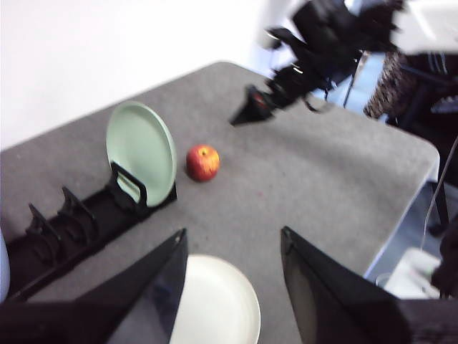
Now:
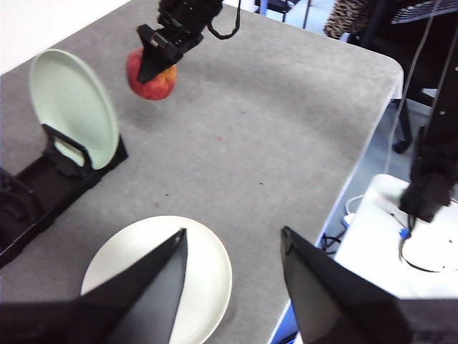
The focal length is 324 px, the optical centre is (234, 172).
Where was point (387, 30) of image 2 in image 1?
[426, 117]
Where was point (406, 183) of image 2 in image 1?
[439, 260]
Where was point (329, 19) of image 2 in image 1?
[369, 102]
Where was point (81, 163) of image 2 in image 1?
[136, 199]
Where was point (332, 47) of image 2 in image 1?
[372, 127]
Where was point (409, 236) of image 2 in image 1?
hidden
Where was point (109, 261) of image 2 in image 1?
hidden
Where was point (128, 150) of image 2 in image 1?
[178, 193]
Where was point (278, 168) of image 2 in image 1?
[312, 229]
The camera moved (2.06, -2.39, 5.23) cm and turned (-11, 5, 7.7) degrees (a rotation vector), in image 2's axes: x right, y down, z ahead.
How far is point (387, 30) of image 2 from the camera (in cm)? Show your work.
In image 1: (426, 117)
Lens distortion: small
Corrected for the turn = (426, 117) rotated by (11, -5, -7.7) degrees = (386, 30)
Disparity in x = 386 - 387 = -1 px, too small to triangulate
Depth by eye ≈ 126.4 cm
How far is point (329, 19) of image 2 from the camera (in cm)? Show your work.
In image 1: (369, 102)
Lens distortion: small
Corrected for the turn = (369, 102) rotated by (11, -5, -7.7) degrees = (330, 20)
Disparity in x = 330 - 329 = 1 px, too small to triangulate
Depth by eye ≈ 150.1 cm
